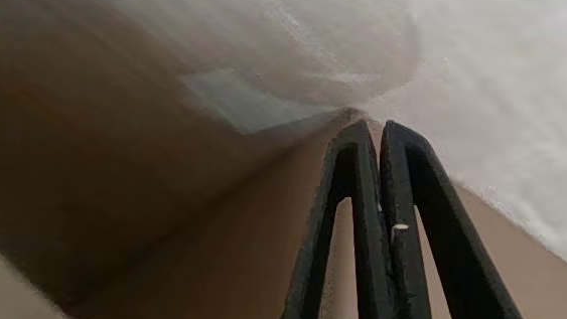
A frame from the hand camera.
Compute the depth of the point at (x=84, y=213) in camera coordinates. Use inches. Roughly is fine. It's 11 in away.
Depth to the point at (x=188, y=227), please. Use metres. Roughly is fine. I'd estimate 0.26 m.
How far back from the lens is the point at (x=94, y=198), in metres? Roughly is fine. Around 0.27 m.
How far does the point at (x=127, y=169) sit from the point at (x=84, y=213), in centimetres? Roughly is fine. 4 cm or so.
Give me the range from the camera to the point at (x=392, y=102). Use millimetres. It's 211 mm away.
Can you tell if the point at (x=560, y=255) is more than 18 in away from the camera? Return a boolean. False
